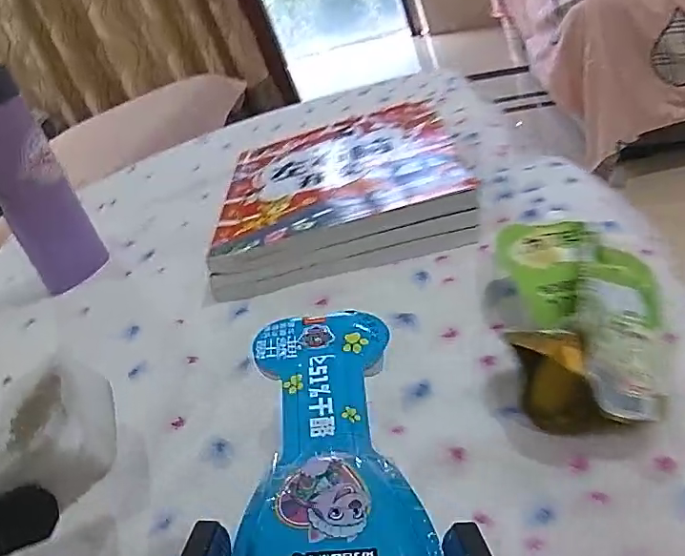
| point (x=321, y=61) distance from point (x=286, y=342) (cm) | 360.4 |
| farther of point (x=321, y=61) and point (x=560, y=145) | point (x=321, y=61) |
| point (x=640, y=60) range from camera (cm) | 112.6 |
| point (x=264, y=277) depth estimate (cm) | 33.2 |
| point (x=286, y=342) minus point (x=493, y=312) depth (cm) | -11.3 |
